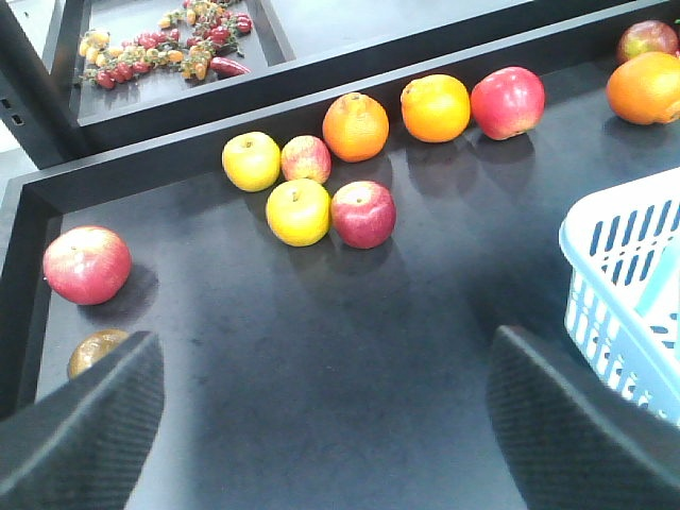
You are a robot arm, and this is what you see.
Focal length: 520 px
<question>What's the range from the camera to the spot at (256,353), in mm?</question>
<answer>568 millimeters</answer>
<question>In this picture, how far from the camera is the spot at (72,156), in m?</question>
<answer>0.782 meters</answer>
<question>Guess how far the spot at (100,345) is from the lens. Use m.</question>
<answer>0.572 meters</answer>
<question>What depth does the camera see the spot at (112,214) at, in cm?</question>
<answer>76.6 centimeters</answer>
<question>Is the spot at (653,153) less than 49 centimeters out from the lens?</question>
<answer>no</answer>
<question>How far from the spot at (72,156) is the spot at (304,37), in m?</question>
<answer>0.498 meters</answer>
